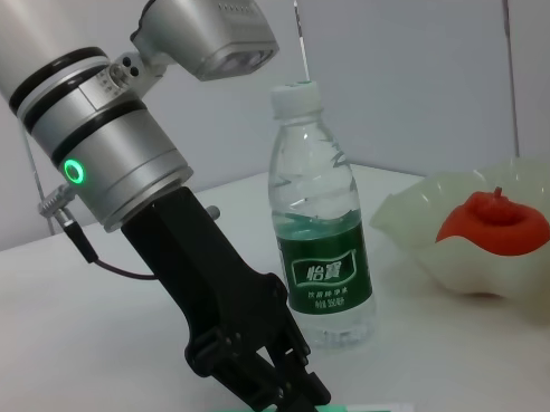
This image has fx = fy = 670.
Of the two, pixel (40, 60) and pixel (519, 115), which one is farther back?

The farther one is pixel (519, 115).

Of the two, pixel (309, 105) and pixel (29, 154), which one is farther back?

The farther one is pixel (29, 154).

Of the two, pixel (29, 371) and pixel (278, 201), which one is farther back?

The farther one is pixel (29, 371).

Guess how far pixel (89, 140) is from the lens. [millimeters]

I'd say 327mm.

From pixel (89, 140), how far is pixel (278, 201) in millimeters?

141mm or so.

